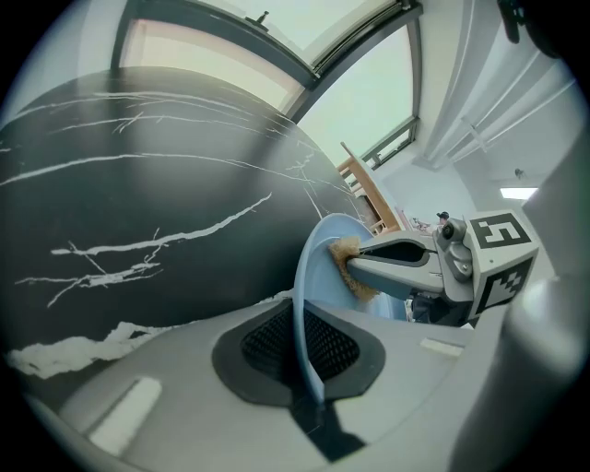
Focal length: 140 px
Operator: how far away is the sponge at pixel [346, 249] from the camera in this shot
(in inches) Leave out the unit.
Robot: 6.2
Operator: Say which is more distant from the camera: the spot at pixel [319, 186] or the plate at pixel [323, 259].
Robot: spot at pixel [319, 186]
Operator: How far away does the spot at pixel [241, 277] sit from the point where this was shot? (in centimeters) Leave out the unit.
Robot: 9.9
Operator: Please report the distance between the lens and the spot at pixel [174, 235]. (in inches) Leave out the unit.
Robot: 3.1
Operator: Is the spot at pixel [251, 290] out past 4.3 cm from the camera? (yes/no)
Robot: Yes.
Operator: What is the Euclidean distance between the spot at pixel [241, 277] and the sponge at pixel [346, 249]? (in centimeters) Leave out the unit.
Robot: 11.8
